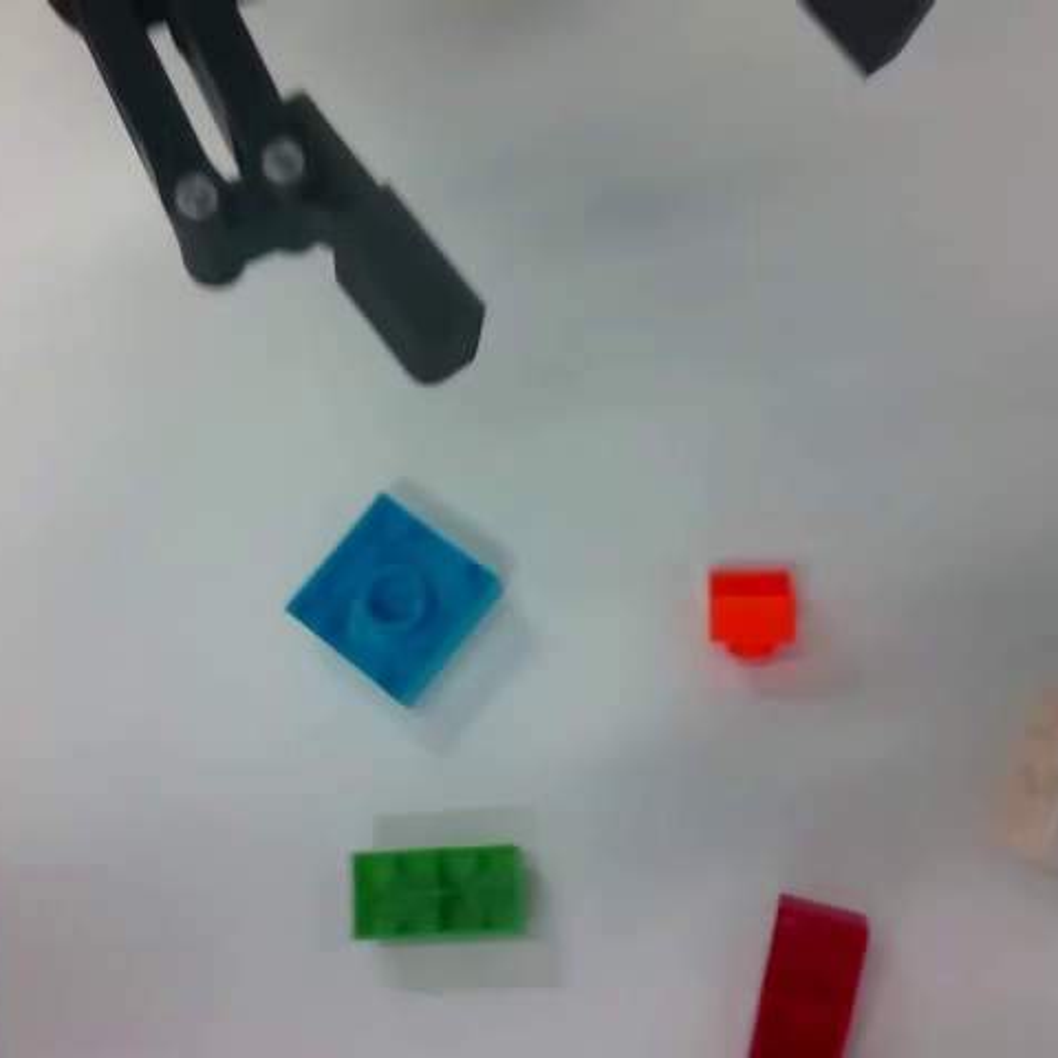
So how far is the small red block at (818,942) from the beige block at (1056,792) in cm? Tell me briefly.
About 4.8 centimetres apart.
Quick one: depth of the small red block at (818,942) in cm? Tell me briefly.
22.8 centimetres from the camera.
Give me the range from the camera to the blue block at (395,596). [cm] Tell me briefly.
I'd estimate 26.5 centimetres.
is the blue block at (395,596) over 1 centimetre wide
Yep
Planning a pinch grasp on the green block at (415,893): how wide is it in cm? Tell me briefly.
1.6 centimetres
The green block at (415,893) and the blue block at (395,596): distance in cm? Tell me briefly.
About 5.7 centimetres apart.
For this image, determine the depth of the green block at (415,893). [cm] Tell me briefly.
Around 24.4 centimetres.
